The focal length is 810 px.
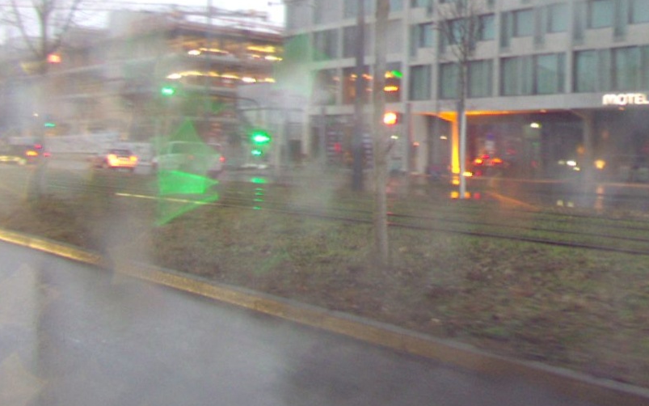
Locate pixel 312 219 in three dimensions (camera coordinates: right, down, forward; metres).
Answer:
(-0.17, 0.29, 15.35)

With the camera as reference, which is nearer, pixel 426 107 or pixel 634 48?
pixel 634 48

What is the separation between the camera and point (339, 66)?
6605 cm

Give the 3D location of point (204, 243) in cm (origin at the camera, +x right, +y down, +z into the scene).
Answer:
(-156, 52, 1161)

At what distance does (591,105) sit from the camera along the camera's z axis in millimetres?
43088

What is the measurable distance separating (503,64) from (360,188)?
25.5 m

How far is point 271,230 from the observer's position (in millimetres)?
13477

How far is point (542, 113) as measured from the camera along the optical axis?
48662 millimetres

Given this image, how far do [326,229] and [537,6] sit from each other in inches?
1454

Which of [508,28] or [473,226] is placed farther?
[508,28]

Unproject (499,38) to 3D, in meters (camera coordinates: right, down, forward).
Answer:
(10.82, -9.91, 48.79)

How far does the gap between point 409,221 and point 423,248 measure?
14.2 feet

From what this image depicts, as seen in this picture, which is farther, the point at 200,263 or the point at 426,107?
the point at 426,107

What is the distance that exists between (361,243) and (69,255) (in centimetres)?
362

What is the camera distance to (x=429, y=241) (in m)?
11.5

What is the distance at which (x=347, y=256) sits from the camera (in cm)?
996

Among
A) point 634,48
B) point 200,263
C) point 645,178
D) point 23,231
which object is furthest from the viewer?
point 645,178

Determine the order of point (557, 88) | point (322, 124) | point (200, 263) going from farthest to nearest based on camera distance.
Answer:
point (322, 124)
point (557, 88)
point (200, 263)

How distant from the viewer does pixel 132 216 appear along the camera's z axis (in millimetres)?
16662

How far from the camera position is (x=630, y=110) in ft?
140

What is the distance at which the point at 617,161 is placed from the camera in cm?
6582

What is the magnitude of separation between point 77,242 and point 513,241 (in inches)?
228

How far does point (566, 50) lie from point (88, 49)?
3373 cm
